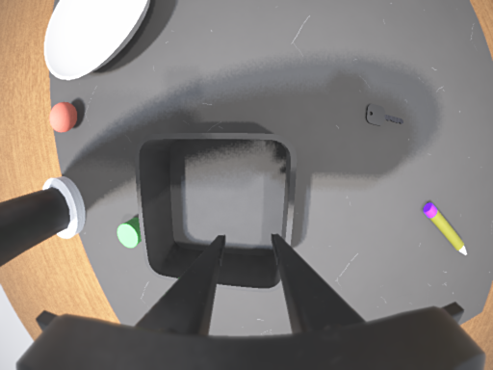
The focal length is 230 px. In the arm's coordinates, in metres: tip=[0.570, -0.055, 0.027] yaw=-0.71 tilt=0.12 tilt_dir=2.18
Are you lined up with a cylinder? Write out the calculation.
Cylinder: pixel (130, 232)
Spot straight below the gripper: (259, 196)
Gap right in the image ≈ -0.143 m
Gap up in the image ≈ -0.038 m
Image right, in the arm's axes = (cos(yaw), sin(yaw)) = (cos(-0.71), sin(-0.71)) = (0.758, -0.652)
Image up, in the arm's axes = (-sin(yaw), cos(yaw)) = (0.652, 0.758)
Move = gap right * image right + gap up * image up = -0.143 * (0.758, -0.652) + (-0.038) * (0.652, 0.758) = (-0.133, 0.064) m
Goal = tip + move = (0.570, -0.055) + (-0.133, 0.064) = (0.437, 0.009) m
Length of the move = sqrt((-0.133)^2 + 0.064^2) = 0.148 m
Lined up (within 0.02 m)? 0.148 >= 0.02, so no
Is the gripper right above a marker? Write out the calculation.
Marker: pixel (444, 226)
Spot straight below the gripper: (259, 196)
Gap right in the image ≈ 0.223 m
Gap up in the image ≈ -0.037 m
Image right, in the arm's axes = (cos(yaw), sin(yaw)) = (cos(-0.71), sin(-0.71)) = (0.758, -0.652)
Image up, in the arm's axes = (-sin(yaw), cos(yaw)) = (0.652, 0.758)
Move = gap right * image right + gap up * image up = 0.223 * (0.758, -0.652) + (-0.037) * (0.652, 0.758) = (0.145, -0.173) m
Goal = tip + move = (0.570, -0.055) + (0.145, -0.173) = (0.715, -0.228) m
Length of the move = sqrt(0.145^2 + (-0.173)^2) = 0.226 m
Lined up (within 0.02 m)? 0.226 >= 0.02, so no
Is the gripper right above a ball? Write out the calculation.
Ball: pixel (63, 117)
Spot straight below the gripper: (259, 196)
Gap right in the image ≈ -0.233 m
Gap up in the image ≈ 0.102 m
Image right, in the arm's axes = (cos(yaw), sin(yaw)) = (cos(-0.71), sin(-0.71)) = (0.758, -0.652)
Image up, in the arm's axes = (-sin(yaw), cos(yaw)) = (0.652, 0.758)
Move = gap right * image right + gap up * image up = -0.233 * (0.758, -0.652) + 0.102 * (0.652, 0.758) = (-0.110, 0.229) m
Goal = tip + move = (0.570, -0.055) + (-0.110, 0.229) = (0.460, 0.174) m
Length of the move = sqrt((-0.110)^2 + 0.229^2) = 0.254 m
Lined up (within 0.02 m)? 0.254 >= 0.02, so no
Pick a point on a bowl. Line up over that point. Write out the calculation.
Bowl: pixel (90, 34)
Spot straight below the gripper: (259, 196)
Gap right in the image ≈ -0.223 m
Gap up in the image ≈ 0.221 m
Image right, in the arm's axes = (cos(yaw), sin(yaw)) = (cos(-0.71), sin(-0.71)) = (0.758, -0.652)
Image up, in the arm's axes = (-sin(yaw), cos(yaw)) = (0.652, 0.758)
Move = gap right * image right + gap up * image up = -0.223 * (0.758, -0.652) + 0.221 * (0.652, 0.758) = (-0.025, 0.313) m
Goal = tip + move = (0.570, -0.055) + (-0.025, 0.313) = (0.545, 0.258) m
Length of the move = sqrt((-0.025)^2 + 0.313^2) = 0.314 m
Lined up already (within 0.02 m)? 0.314 >= 0.02, so no
